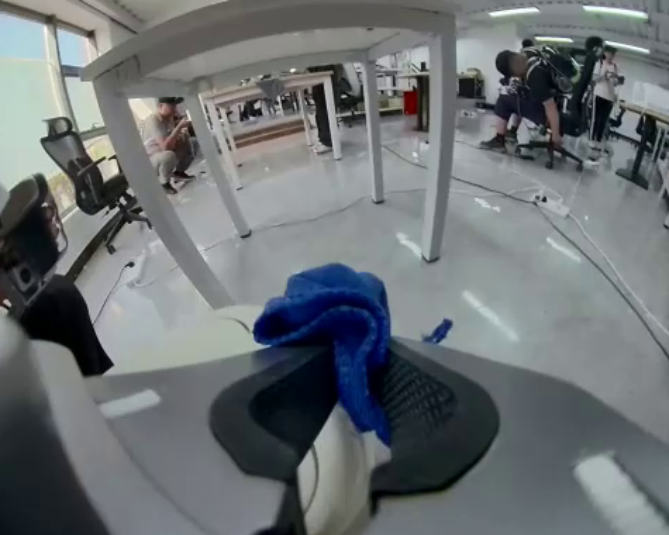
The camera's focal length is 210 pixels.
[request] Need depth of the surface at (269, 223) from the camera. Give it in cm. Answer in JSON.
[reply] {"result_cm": 111.8}
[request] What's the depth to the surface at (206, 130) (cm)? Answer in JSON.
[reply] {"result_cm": 69.3}
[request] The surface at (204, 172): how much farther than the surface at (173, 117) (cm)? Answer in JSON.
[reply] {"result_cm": 65.7}
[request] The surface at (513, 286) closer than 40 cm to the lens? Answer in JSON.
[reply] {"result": false}
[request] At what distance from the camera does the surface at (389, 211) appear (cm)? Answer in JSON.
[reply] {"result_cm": 100.1}
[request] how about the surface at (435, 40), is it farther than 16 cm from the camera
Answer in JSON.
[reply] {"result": true}
